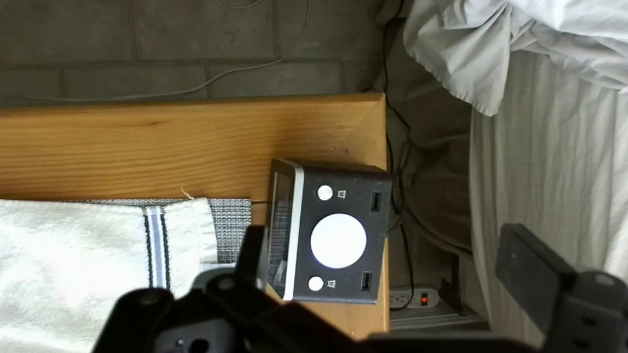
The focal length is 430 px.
- How far is the spot at (x=574, y=70) from me, looking through this camera? Spell it out.
- Forty-six centimetres.
- how far is the spot at (x=330, y=217) from the clock at (x=356, y=207) in real life
Spell it out.
- Two centimetres.
- Estimate, in the real 3D scene, the distance from the spot at (x=198, y=154) to the spot at (x=536, y=286). Spell it out.
- Twenty-seven centimetres.
- Is the spot at (x=518, y=60) nearer to the camera than the clock at (x=356, y=207), or the other way round?
- The clock at (x=356, y=207).
- For this image, determine the depth of the spot at (x=330, y=217). Spell it out.
- Thirty centimetres.
